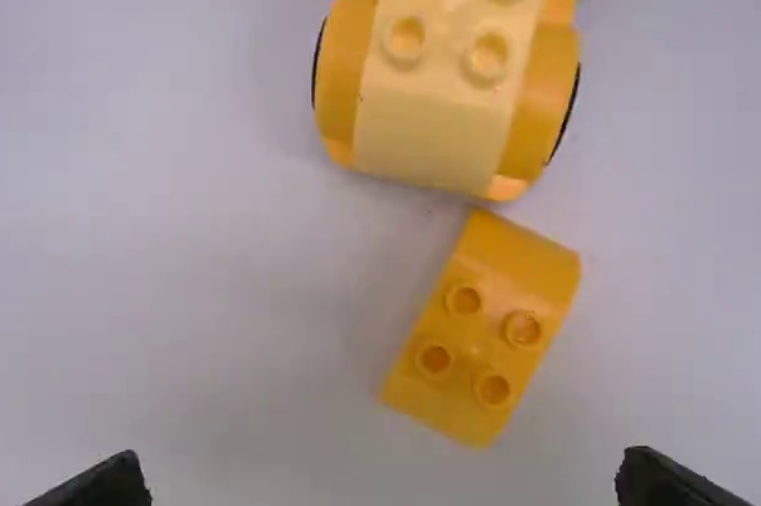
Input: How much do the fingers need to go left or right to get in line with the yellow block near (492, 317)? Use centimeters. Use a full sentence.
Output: The sideways correction needed to align the end effector with the yellow block near (492, 317) is 2.7 centimeters to the right.
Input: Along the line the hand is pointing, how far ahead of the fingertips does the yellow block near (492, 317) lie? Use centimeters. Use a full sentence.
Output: The yellow block near (492, 317) lies ahead of the gripper tips, along the gripper axis, by 3.7 centimeters.
